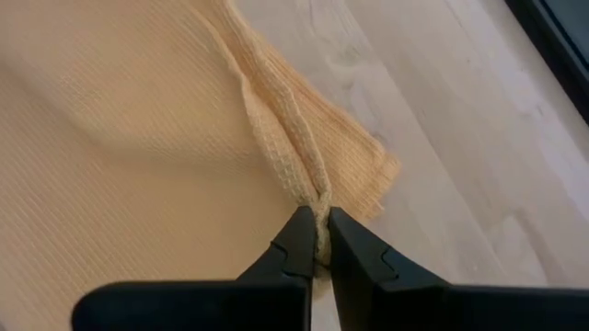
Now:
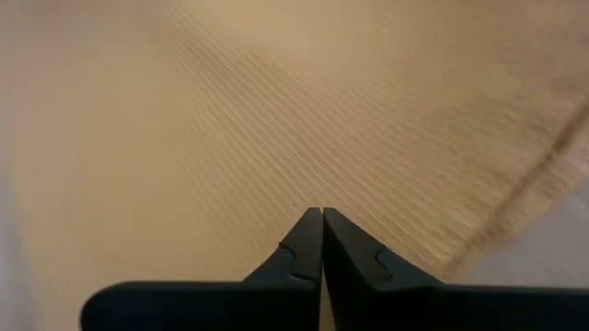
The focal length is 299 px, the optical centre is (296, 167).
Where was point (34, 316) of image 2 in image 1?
out of view
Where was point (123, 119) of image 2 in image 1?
[53, 150]
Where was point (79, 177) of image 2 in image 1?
[16, 203]
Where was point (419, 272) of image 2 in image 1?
on the gripper
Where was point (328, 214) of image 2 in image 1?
on the gripper
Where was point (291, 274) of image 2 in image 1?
on the gripper
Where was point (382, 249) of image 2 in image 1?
on the gripper
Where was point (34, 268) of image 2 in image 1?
out of view
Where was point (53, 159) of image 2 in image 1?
out of view
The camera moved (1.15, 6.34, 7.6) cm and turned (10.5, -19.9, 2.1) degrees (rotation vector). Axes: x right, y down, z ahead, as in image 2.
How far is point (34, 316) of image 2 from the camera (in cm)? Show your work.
Match in image 1: out of view, so can't triangulate
Depth by eye ≈ 13.5 cm
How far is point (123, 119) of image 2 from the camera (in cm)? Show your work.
Match in image 1: (53, 150)
Lens distortion: small
Without the rotation = (53, 150) rotated by (-10.5, 19.9, -2.1) degrees = (191, 209)
Disparity in y = 209 − 119 = 90 px
Pixels from centre = 209 − 167 = 42 px
Depth = (focal length × move down − pixels from centre × move ahead) / disparity = (299 × 6.34 − 42 × 7.6) / 90 = (1895.66 − 319.2) / 90 = 1576.46 / 90 = 17.5 cm
